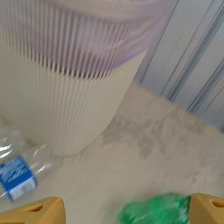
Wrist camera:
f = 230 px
Query: What is the crushed green bottle at (x=155, y=219)'s position relative to the fingertips, in the tool frame? Tell me briefly.
Result: That's 4.5 centimeters right, 20.8 centimeters down and 17.3 centimeters forward.
